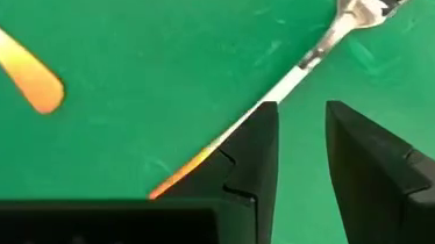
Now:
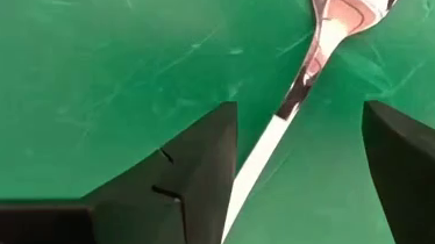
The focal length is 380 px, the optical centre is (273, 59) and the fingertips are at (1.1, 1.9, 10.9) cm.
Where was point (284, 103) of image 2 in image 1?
[304, 61]
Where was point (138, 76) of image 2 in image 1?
[217, 23]
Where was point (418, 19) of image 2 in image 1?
[403, 29]
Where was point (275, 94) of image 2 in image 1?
[299, 53]
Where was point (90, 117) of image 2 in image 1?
[181, 44]
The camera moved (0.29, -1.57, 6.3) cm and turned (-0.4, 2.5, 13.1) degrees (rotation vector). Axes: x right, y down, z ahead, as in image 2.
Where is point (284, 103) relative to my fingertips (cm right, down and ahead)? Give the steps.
Match in image 1: (304, 61)
Lens distortion: small
Corrected for the turn = (304, 61) rotated by (0.4, -2.5, -13.1) degrees = (287, 53)
Disparity in y = 53 - 103 = -50 px
Pixels from centre = 53 - 59 = -6 px
Depth = (focal length * move down - pixels from centre * move ahead) / disparity = (380 * (-1.57) - (-6) * 6.3) / (-50) = (-596.6 - (-37.8)) / (-50) = -558.8 / (-50) = 11.2 cm
Right of the camera = (x - centre x) * depth / focal length = (284 - 273) * 11.2 / 380 = 0.3 cm
Down from the camera = (y - centre y) * depth / focal length = (103 - 59) * 11.2 / 380 = 1.3 cm
From the fingertips = (right, down, depth) - fingertips = (0.3, 1.3, 11.2) - (1.1, 1.9, 10.9) = (-0.8, -0.6, 0.3) cm
Between the fingers? yes
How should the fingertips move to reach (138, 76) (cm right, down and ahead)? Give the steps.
Match in image 1: (217, 23)
Lens distortion: small
Corrected for the turn = (217, 23) rotated by (0.4, -2.5, -13.1) degrees = (193, 36)
Disparity in x = 193 - 138 = 55 px
Pixels from centre = 193 - 273 = -80 px
Depth = (focal length * move right - pixels from centre * move ahead) / disparity = (380 * 0.29 - (-80) * 6.3) / 55 = (110.2 - (-504)) / 55 = 614.2 / 55 = 11.2 cm
Right of the camera = (x - centre x) * depth / focal length = (138 - 273) * 11.2 / 380 = -4.0 cm
Down from the camera = (y - centre y) * depth / focal length = (76 - 59) * 11.2 / 380 = 0.5 cm
From the fingertips = (right, down, depth) - fingertips = (-4.0, 0.5, 11.2) - (1.1, 1.9, 10.9) = (-5.1, -1.4, 0.3) cm
Between the fingers? no
